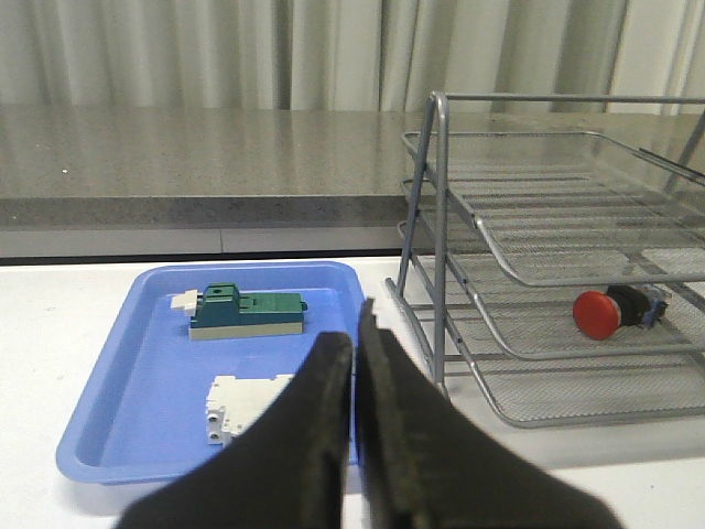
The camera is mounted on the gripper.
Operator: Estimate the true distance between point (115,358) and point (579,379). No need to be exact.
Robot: 44 centimetres
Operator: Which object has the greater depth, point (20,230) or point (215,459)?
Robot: Point (20,230)
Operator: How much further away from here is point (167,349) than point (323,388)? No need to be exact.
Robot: 47 centimetres
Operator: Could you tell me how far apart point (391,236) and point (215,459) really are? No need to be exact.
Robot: 70 centimetres
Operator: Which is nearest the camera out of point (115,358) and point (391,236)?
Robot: Point (115,358)
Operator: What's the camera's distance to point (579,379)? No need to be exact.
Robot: 52 centimetres
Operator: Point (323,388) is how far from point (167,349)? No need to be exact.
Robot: 51 centimetres
